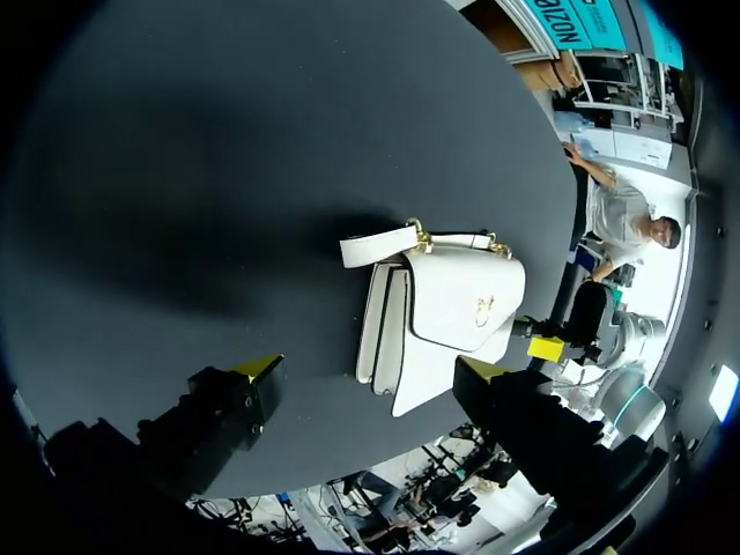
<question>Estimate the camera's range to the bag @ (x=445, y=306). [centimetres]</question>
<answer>Around 18.0 cm.</answer>
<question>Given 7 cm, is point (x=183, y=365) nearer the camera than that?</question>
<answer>No.</answer>
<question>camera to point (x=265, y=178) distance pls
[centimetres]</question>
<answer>Around 13.7 cm.</answer>
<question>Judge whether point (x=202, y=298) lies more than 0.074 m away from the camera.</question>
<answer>Yes.</answer>
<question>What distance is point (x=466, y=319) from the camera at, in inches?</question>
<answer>Around 7.9 in.</answer>
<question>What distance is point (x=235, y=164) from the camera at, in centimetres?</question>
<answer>Around 12.4 cm.</answer>
